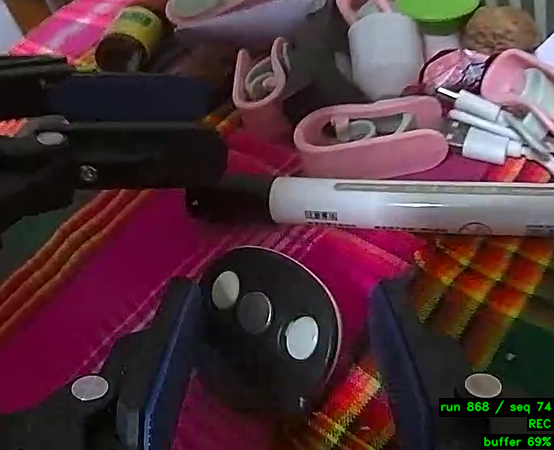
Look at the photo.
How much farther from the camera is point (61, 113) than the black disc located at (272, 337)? roughly 51 millimeters
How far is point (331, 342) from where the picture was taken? roughly 109 millimeters
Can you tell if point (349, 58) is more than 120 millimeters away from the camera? yes
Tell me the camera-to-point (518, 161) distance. roughly 144 millimeters
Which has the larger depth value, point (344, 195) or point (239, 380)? point (344, 195)
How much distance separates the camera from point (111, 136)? roughly 123 millimeters
